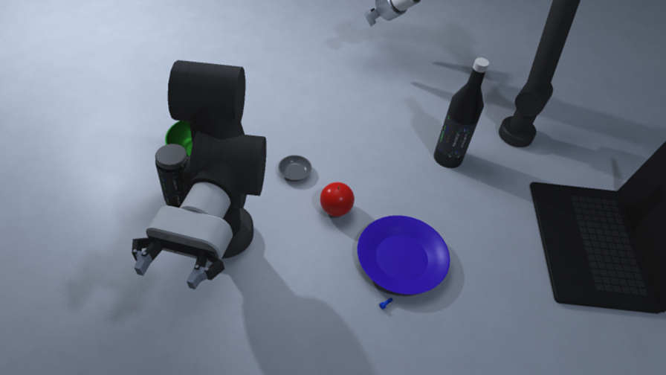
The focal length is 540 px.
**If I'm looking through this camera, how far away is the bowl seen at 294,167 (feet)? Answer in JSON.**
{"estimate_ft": 4.3}

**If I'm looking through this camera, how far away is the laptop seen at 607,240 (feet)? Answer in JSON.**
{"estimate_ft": 4.1}

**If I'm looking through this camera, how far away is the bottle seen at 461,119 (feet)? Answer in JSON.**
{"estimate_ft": 4.1}

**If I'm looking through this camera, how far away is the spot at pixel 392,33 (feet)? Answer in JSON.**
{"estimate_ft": 5.7}

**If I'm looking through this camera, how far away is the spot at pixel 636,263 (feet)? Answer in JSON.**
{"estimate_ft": 4.0}

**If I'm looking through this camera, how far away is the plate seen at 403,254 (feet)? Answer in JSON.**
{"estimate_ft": 3.9}

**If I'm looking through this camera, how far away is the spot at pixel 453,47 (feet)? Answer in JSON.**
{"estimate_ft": 5.6}

